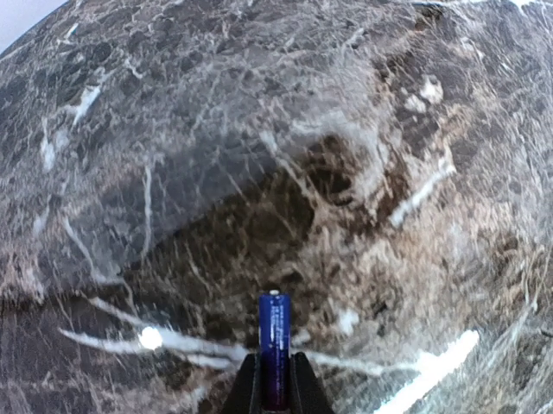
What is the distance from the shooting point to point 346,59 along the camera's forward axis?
117 mm

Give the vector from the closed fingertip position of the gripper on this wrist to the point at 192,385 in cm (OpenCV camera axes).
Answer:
(-3.1, 1.2, 0.1)

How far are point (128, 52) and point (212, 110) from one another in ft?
0.183

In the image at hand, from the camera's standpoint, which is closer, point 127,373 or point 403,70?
point 127,373

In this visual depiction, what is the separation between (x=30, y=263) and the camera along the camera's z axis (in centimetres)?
9.7

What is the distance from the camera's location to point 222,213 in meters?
0.104

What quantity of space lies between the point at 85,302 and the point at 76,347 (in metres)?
0.021

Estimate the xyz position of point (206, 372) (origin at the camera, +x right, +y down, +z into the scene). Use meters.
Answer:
(-0.023, 0.060, 0.095)

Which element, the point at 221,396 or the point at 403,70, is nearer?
the point at 221,396

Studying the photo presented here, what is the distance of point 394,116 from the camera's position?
4.48 inches

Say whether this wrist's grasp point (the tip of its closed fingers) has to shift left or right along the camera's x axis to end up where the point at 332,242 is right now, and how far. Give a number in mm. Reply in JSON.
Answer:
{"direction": "right", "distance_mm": 20}

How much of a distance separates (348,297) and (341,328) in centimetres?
1.1

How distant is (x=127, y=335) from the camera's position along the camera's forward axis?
0.096m

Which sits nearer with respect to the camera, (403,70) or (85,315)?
(85,315)

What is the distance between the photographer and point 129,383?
92mm

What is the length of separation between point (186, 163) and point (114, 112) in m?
0.042

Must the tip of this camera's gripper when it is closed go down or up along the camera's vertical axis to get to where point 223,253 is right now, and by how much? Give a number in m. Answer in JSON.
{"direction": "up", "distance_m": 0.038}

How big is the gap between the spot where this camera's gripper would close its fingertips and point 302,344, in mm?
12

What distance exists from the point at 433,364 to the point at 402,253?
0.167ft

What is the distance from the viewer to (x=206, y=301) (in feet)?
0.325

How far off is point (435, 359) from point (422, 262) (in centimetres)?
4.2

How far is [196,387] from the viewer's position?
3.69 inches

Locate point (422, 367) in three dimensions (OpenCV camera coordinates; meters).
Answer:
(0.062, 0.065, 0.098)

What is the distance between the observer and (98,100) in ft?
0.360

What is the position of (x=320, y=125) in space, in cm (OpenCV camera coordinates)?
(2.0, -3.2, 11.1)
